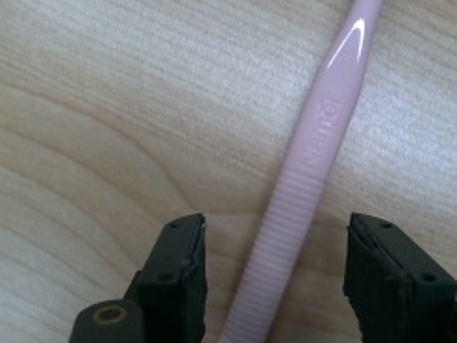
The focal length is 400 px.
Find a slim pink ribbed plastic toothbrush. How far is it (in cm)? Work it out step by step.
Location: (328, 108)
Edge pixels: (267, 212), (308, 228)
Apparent size = √((308 − 267)² + (228 − 212)²) = 44 px
Physical size ≈ 1.3 cm
Depth = focal length × physical size / apparent size = 400 × 1.3 / 44 = 11.8 cm
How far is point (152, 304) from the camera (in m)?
0.07
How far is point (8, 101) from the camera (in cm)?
12.2
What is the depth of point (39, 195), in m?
0.12
